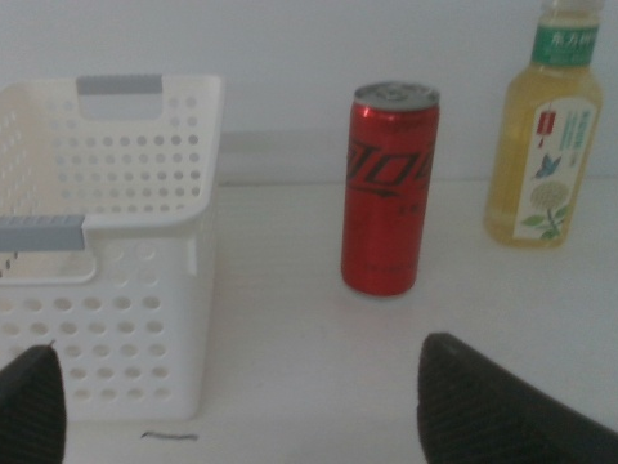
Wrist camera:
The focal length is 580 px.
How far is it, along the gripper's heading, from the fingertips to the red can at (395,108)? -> The red can at (395,108): 25.5 cm.
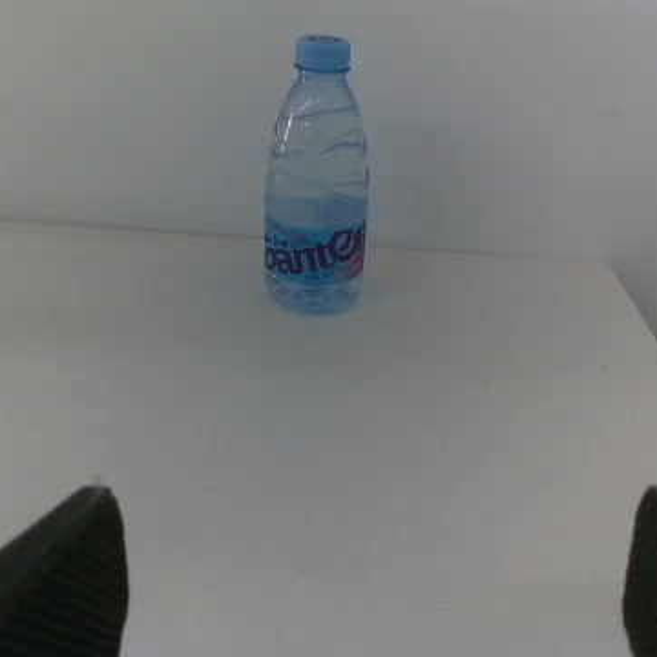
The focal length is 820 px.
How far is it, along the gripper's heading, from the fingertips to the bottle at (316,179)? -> The bottle at (316,179): 39.6 cm.
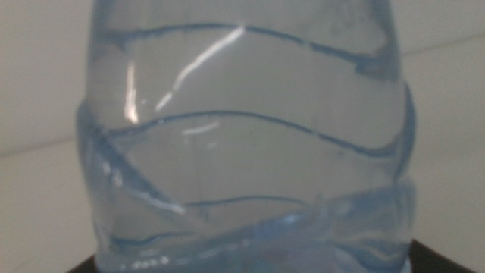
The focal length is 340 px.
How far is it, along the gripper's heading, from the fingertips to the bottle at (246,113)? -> The bottle at (246,113): 18.0 cm.
